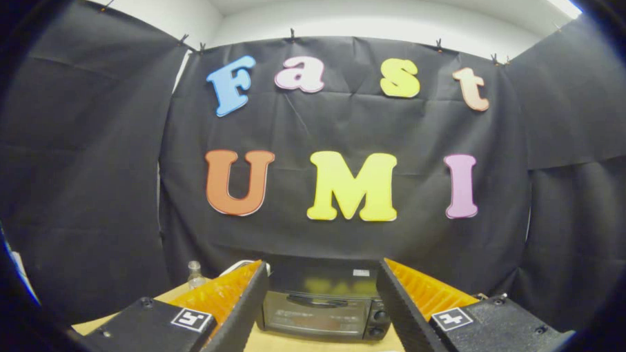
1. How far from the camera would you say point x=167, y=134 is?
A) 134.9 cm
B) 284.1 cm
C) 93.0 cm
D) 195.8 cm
C
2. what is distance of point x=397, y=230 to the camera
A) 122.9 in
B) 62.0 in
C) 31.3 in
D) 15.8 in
C
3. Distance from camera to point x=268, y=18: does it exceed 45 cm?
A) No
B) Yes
B
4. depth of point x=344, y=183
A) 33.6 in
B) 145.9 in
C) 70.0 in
A
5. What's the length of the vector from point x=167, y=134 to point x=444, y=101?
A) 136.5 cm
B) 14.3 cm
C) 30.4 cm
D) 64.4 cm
A
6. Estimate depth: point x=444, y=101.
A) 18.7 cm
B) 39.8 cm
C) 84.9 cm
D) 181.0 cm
C
